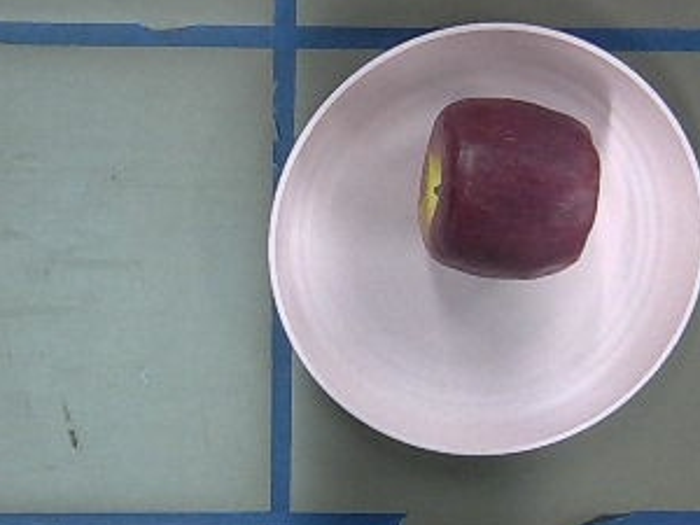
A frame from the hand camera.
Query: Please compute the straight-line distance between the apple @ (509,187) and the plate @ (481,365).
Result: ~0.124 metres
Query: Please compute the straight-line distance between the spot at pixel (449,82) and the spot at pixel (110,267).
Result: ~0.179 metres
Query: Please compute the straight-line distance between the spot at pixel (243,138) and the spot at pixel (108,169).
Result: ~0.064 metres
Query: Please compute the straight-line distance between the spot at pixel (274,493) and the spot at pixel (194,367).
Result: ~0.077 metres
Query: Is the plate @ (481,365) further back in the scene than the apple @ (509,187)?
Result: Yes
